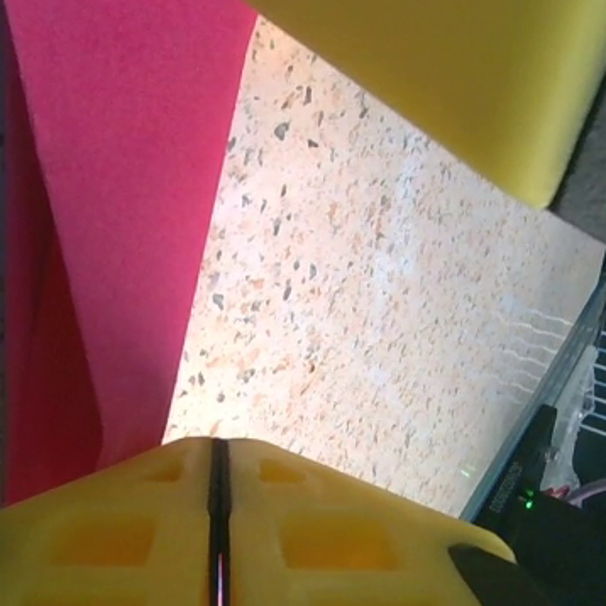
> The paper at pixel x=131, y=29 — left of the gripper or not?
Yes
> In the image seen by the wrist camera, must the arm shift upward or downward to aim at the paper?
Up
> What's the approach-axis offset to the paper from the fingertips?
Approx. 1.6 centimetres
